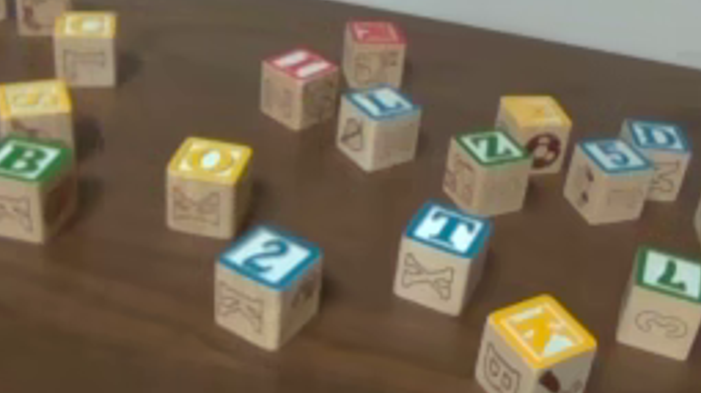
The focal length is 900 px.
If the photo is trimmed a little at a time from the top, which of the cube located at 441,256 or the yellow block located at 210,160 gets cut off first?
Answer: the yellow block
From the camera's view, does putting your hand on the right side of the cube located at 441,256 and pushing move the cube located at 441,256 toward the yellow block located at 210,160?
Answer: yes
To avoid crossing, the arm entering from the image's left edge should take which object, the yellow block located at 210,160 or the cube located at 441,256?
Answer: the yellow block
